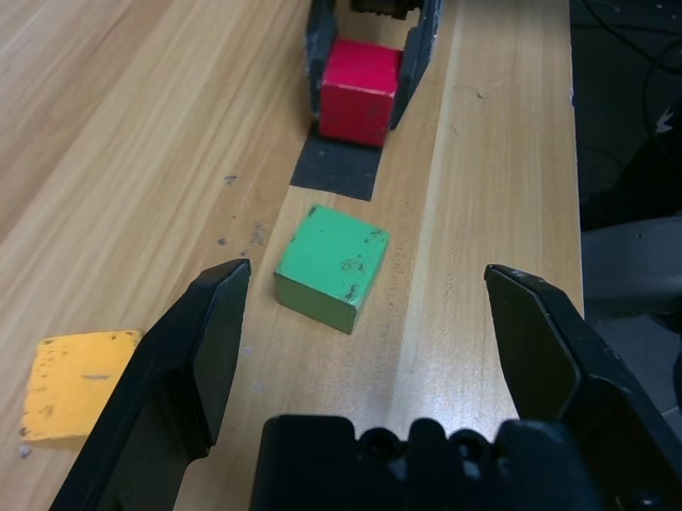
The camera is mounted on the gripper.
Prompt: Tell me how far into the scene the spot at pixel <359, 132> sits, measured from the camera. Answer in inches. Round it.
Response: It's about 10 inches away.

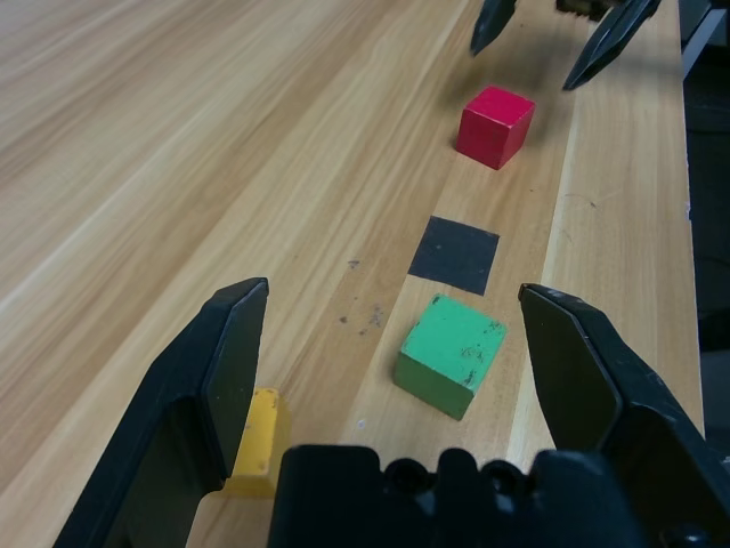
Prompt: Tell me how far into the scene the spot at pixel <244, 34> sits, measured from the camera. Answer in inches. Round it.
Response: It's about 20 inches away.

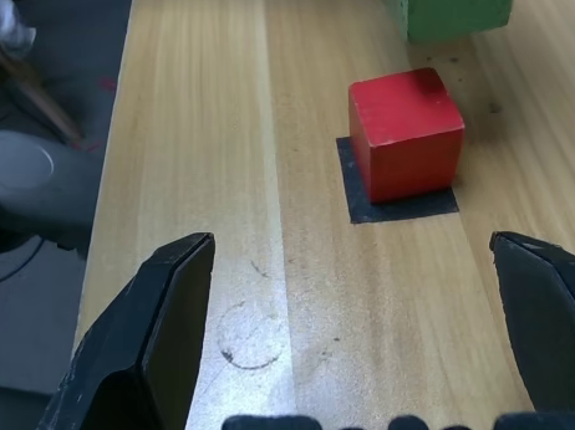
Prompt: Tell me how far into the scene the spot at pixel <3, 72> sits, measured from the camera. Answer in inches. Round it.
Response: It's about 49 inches away.

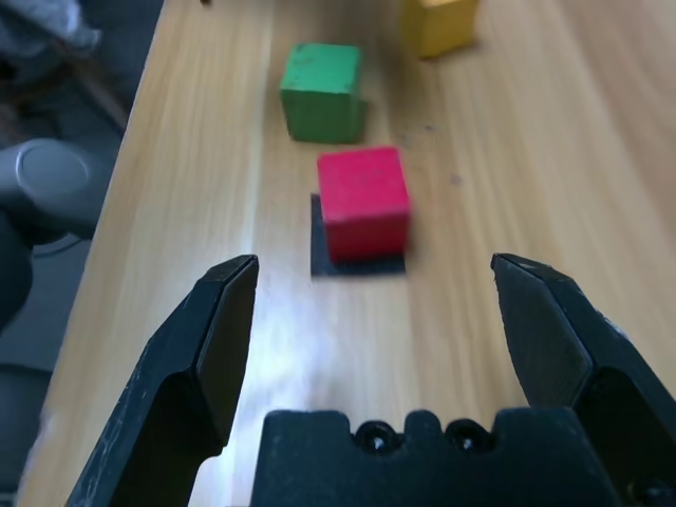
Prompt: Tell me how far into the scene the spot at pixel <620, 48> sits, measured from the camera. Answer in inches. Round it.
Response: It's about 12 inches away.

